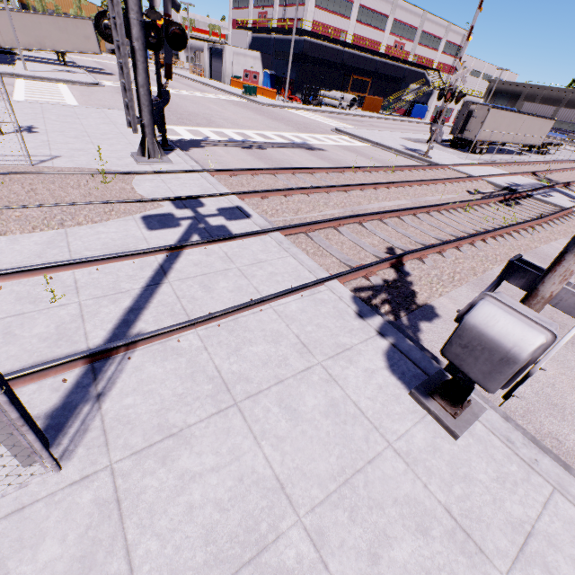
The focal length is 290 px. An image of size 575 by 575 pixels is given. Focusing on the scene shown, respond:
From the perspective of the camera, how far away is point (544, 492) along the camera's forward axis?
3018 mm

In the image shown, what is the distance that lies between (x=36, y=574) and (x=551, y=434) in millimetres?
5677

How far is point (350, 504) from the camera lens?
266cm

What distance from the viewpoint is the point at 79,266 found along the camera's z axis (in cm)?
471

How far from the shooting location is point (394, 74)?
52812mm

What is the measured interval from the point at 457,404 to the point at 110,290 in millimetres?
5076

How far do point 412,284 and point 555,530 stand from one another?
4.29 meters

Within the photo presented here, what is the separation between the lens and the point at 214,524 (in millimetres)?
2398

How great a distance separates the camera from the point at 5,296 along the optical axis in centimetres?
401

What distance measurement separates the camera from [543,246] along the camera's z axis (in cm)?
974

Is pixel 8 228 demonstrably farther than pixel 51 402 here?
Yes

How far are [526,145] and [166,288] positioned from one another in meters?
42.9

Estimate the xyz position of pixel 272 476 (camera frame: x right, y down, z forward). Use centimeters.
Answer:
(-14, 181, 275)

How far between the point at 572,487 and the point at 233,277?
5117 mm

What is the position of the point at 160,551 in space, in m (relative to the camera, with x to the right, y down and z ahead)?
(-0.98, 2.04, 2.22)

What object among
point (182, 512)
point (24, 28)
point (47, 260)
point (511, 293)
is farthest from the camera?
point (24, 28)

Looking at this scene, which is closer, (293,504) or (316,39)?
(293,504)

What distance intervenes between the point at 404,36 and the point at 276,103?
115ft

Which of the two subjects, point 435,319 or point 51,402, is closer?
point 51,402

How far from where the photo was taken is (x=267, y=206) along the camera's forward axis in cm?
849

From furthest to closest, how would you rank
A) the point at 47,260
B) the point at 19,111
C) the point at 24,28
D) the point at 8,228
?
the point at 24,28 > the point at 19,111 > the point at 8,228 > the point at 47,260

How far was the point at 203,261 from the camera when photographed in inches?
214

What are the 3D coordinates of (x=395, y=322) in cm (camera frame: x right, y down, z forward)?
(199, 65, 529)
